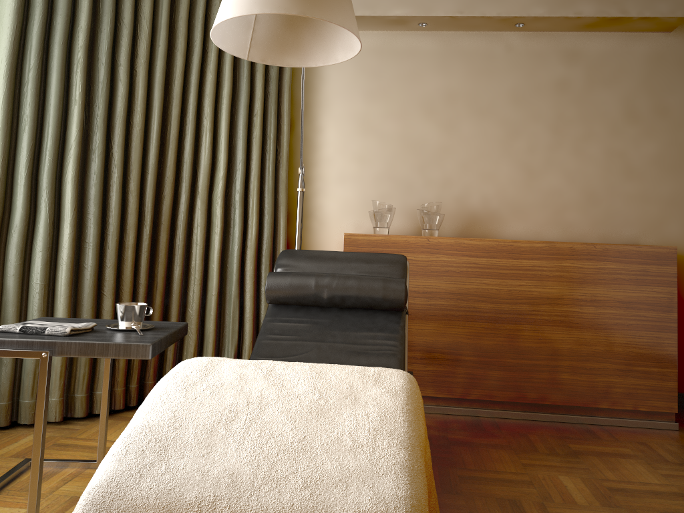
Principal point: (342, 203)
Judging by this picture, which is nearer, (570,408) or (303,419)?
(303,419)

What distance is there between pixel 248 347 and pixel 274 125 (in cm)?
123

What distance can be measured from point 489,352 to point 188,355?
5.06 feet

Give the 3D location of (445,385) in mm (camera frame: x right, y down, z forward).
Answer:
(527, 925, 2994)

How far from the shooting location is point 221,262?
3.19m

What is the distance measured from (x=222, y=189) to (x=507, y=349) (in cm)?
169

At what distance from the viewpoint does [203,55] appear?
316 cm

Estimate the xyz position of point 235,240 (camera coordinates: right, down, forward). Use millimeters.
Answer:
(-573, 198, 3173)

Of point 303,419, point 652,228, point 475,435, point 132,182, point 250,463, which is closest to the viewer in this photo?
point 250,463

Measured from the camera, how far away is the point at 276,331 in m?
2.28

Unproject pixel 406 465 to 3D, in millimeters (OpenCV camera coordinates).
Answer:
(119, 484, 1090)

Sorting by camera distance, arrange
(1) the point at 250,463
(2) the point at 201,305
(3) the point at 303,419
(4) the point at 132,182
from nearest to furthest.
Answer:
(1) the point at 250,463, (3) the point at 303,419, (4) the point at 132,182, (2) the point at 201,305

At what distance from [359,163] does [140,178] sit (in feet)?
4.27

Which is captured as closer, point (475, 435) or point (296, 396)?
point (296, 396)

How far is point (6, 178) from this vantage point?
98.7 inches

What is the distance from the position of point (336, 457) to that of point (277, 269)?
145 cm

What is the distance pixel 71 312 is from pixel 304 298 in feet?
3.68

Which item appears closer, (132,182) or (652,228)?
(132,182)

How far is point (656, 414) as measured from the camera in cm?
291

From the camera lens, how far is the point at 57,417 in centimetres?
252

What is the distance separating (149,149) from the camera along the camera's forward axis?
291cm

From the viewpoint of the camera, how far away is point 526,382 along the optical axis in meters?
2.96

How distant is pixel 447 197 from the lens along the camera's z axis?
3512 millimetres
